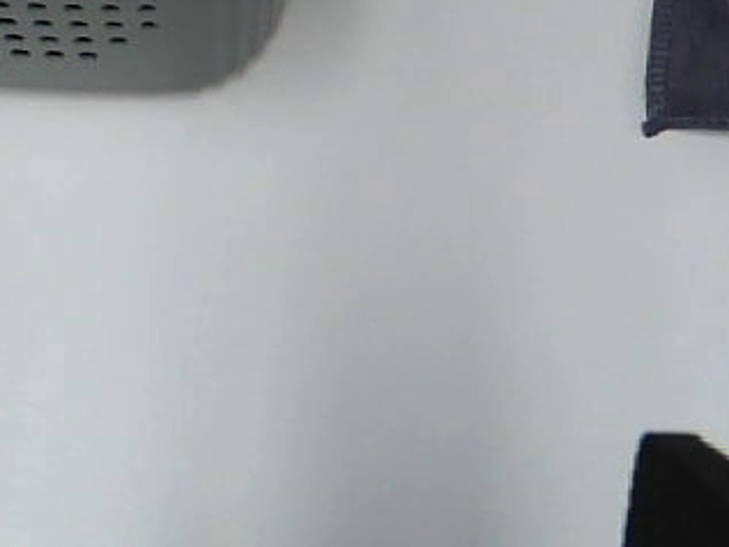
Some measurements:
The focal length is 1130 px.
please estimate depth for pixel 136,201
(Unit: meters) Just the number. 0.370
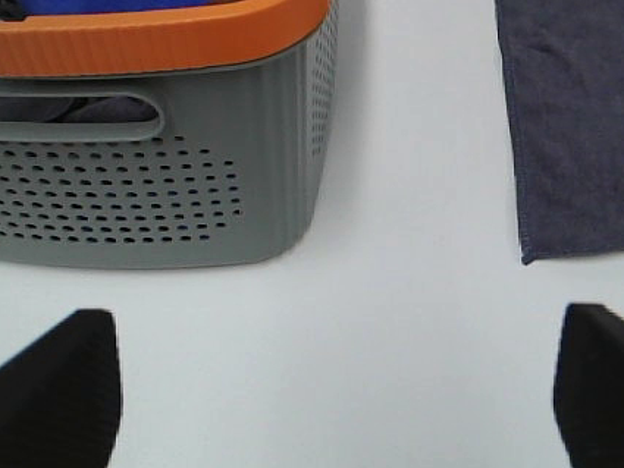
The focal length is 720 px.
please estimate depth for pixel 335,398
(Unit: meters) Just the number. 0.388
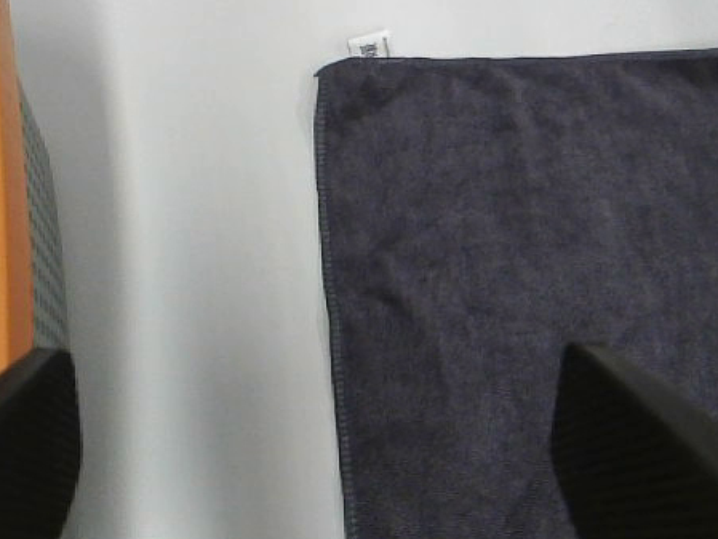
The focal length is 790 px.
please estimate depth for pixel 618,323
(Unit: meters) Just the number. 0.449
